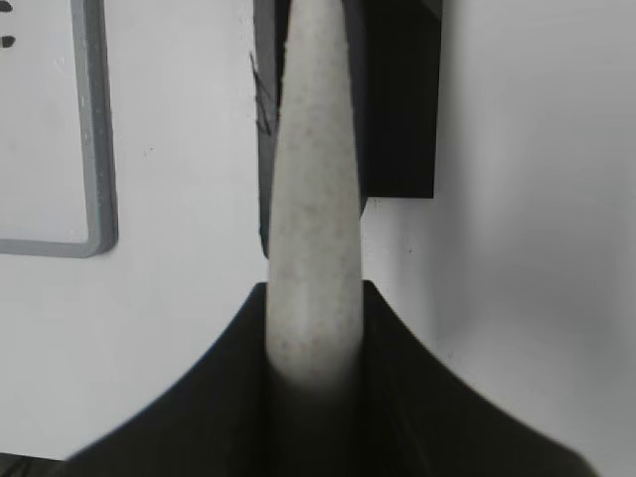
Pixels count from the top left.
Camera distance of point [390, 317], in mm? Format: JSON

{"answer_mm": 98}

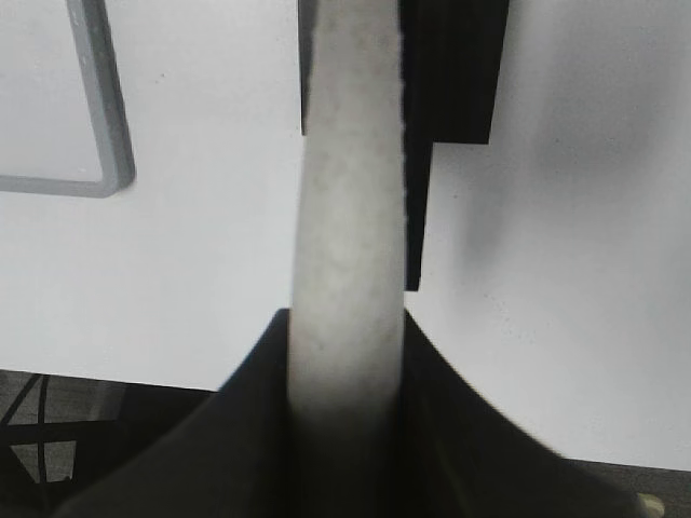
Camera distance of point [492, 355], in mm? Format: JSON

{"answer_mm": 279}

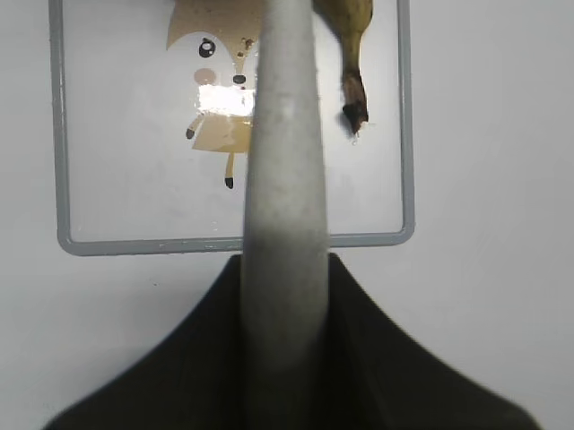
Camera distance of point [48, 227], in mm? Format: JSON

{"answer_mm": 280}

